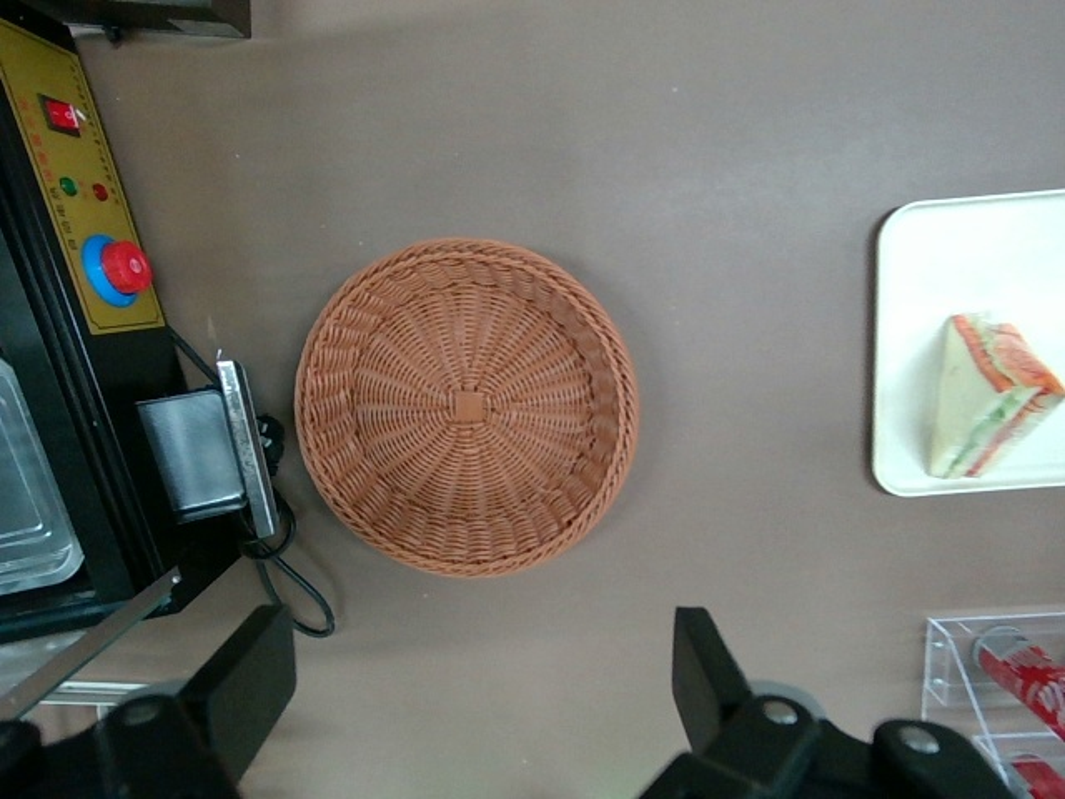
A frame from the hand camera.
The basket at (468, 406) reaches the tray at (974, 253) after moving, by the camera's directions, 445 millimetres right, 134 millimetres up and 22 millimetres back.
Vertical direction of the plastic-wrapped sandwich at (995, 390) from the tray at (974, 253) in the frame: down
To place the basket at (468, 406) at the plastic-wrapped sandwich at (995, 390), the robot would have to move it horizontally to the right in the image.
